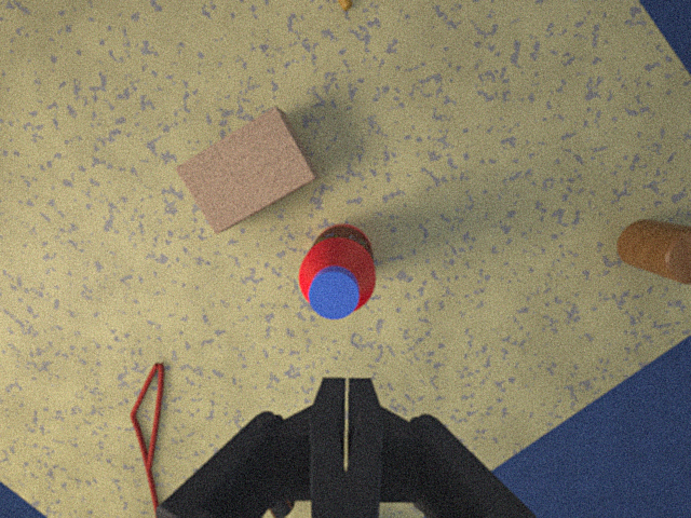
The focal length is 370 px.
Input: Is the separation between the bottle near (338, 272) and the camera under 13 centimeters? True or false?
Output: false
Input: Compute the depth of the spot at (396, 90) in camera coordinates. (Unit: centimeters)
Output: 29.7 centimeters
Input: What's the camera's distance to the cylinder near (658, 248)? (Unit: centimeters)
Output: 27.5 centimeters
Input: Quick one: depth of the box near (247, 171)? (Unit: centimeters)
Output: 28.1 centimeters
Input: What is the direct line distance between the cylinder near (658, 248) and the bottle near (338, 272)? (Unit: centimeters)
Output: 24.6 centimeters
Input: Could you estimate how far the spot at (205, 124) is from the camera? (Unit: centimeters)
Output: 30.9 centimeters
